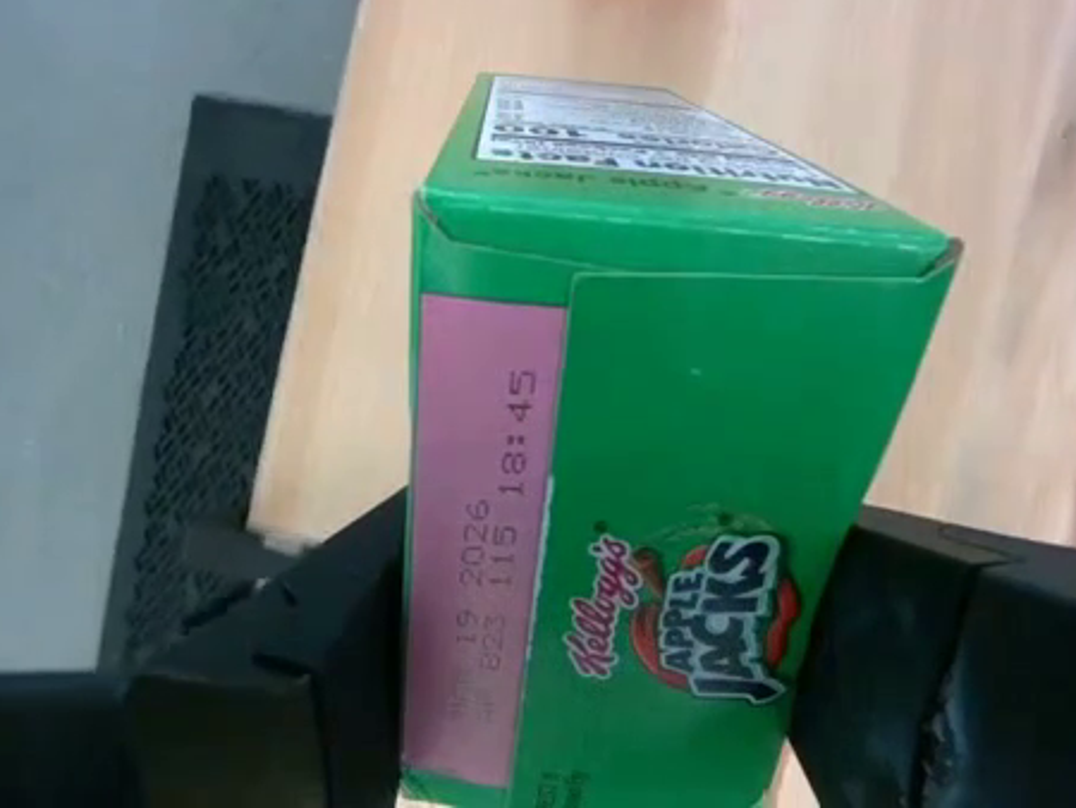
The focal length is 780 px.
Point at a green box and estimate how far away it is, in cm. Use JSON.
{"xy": [677, 297], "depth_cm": 6.5}
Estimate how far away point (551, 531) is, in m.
0.07
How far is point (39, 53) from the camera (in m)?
1.26
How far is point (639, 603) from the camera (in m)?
0.08
